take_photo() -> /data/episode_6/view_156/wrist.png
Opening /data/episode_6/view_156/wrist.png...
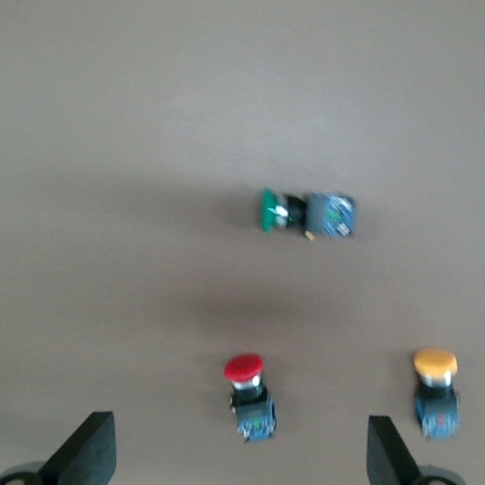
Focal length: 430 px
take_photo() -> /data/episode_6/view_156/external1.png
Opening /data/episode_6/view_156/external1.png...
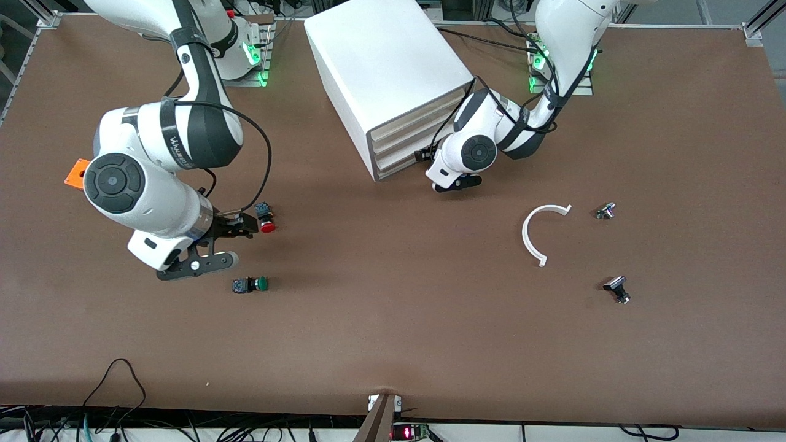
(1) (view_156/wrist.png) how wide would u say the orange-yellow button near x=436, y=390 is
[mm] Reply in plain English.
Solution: I'd estimate 39 millimeters.
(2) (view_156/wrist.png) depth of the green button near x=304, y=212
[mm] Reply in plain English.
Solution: That's 370 millimeters.
